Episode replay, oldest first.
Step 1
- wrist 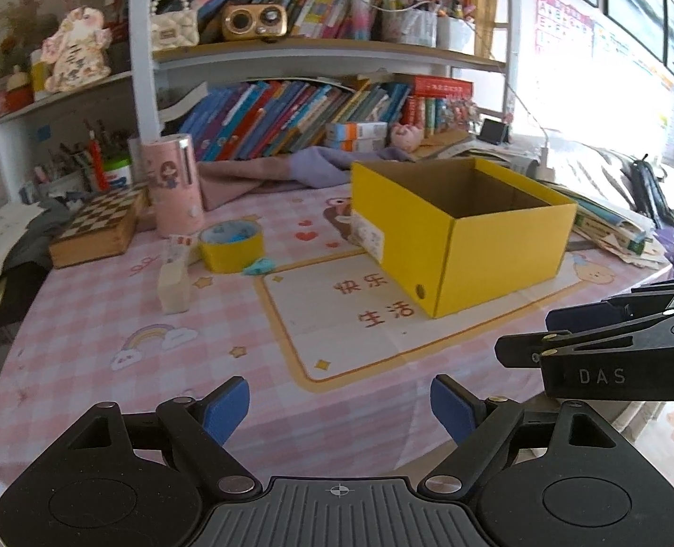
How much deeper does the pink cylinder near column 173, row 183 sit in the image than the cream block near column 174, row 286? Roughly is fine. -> Approximately 5 inches
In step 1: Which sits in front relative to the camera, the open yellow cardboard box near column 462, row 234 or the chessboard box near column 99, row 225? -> The open yellow cardboard box
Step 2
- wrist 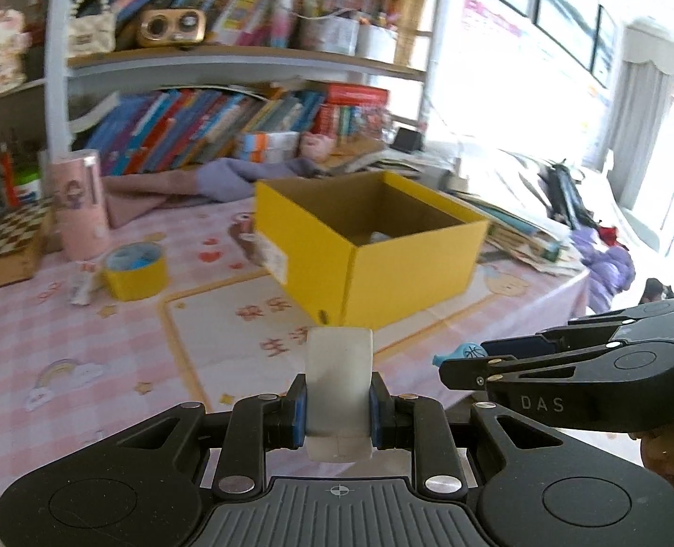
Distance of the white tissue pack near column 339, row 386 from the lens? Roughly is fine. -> Approximately 5 inches
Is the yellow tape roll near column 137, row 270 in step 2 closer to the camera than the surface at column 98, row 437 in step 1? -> No
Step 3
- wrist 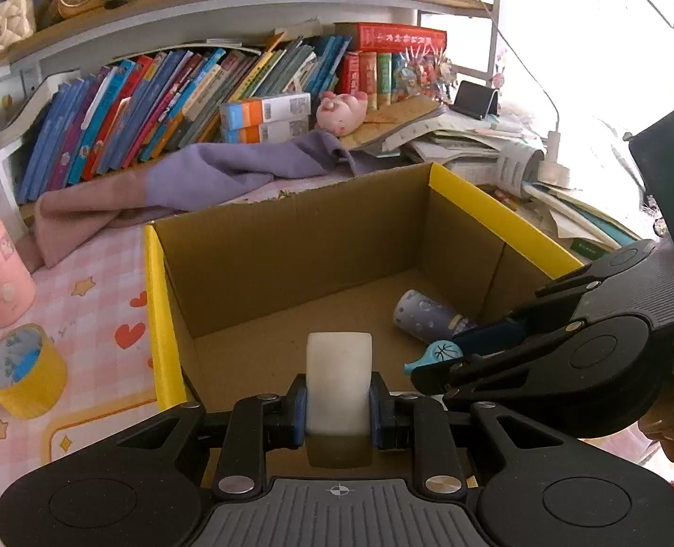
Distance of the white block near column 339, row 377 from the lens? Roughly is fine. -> Approximately 5 inches
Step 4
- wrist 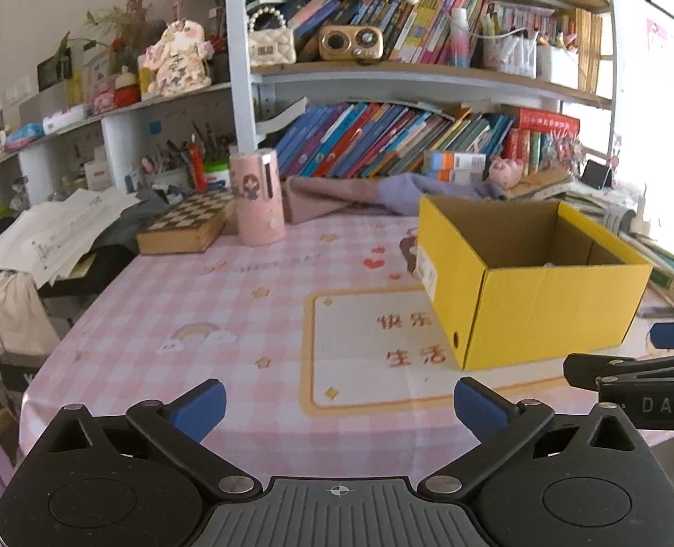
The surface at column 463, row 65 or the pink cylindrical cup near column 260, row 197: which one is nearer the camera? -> The pink cylindrical cup near column 260, row 197
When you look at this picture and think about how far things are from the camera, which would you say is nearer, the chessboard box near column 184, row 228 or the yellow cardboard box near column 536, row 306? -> The yellow cardboard box
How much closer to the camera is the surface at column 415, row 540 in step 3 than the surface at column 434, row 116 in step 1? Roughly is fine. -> 35 inches
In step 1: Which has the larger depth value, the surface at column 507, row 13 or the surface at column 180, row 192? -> The surface at column 507, row 13
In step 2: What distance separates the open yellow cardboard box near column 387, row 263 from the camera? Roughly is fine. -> Approximately 14 inches
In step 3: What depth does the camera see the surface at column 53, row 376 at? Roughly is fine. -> Approximately 9 inches
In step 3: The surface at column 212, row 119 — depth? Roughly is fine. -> Approximately 22 inches
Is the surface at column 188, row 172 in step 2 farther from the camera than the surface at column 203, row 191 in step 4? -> No
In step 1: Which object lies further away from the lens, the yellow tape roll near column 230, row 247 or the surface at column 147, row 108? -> The surface at column 147, row 108
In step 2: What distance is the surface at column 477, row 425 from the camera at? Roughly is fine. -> Approximately 3 inches
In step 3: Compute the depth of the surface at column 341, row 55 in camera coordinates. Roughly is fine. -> Approximately 22 inches
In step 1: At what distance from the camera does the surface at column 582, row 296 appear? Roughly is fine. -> Approximately 16 inches
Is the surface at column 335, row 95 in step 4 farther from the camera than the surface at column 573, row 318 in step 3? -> Yes
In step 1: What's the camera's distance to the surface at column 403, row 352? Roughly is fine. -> Approximately 13 inches
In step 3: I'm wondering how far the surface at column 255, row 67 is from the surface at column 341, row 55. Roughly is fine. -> Approximately 7 inches
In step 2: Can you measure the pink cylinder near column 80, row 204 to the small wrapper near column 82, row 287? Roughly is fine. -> Approximately 6 inches
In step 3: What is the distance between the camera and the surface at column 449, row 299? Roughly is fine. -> Approximately 13 inches
